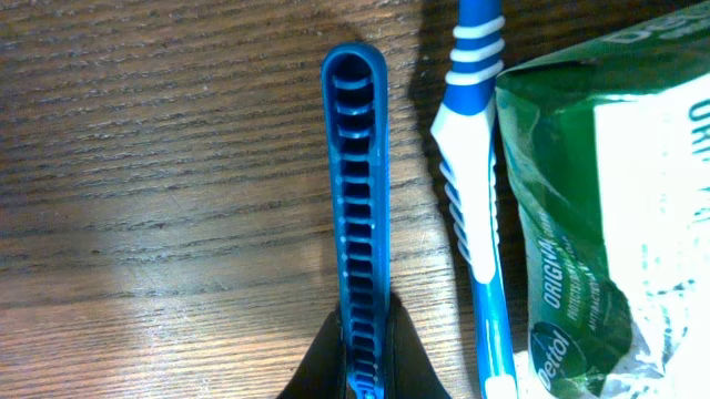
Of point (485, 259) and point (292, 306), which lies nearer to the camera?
Point (485, 259)
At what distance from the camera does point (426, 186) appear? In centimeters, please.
8.1 centimetres
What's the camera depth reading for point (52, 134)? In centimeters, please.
7.5 centimetres
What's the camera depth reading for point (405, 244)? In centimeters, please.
8.7 centimetres
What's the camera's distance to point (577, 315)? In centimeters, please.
7.0 centimetres
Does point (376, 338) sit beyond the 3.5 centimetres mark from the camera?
Yes
